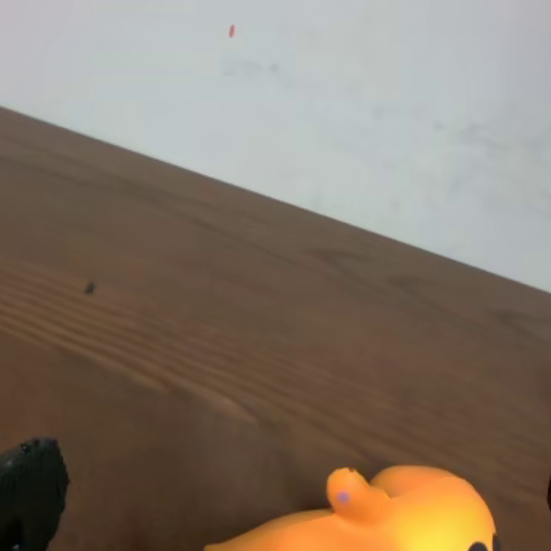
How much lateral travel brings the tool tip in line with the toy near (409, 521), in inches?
1.8 to the right
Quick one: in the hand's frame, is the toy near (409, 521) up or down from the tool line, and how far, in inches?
4.2 down
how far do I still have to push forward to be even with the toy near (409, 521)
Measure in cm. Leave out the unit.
7.6
